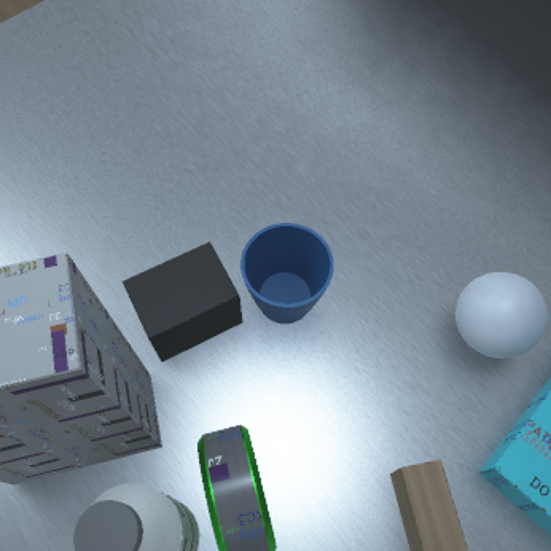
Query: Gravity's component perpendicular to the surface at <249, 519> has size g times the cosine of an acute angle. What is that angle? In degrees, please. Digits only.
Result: 28
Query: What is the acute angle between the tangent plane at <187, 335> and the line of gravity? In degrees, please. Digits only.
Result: 0
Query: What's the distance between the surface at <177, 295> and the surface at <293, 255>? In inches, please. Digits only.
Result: 4
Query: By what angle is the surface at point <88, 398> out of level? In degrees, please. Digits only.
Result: 90
